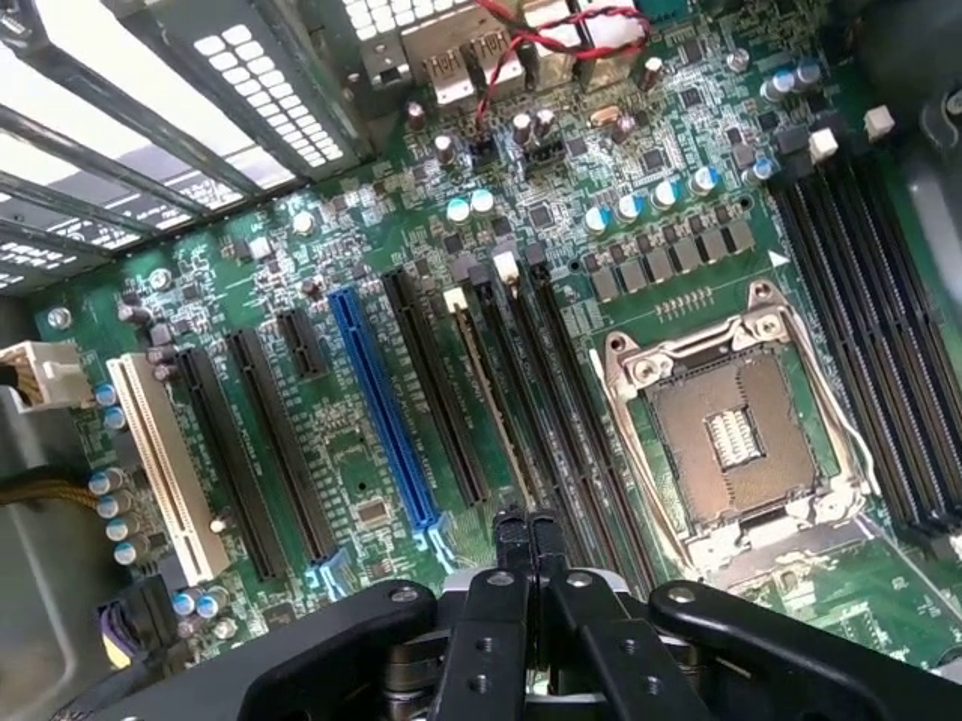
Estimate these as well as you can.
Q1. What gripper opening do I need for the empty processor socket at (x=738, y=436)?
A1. approximately 0.047 m

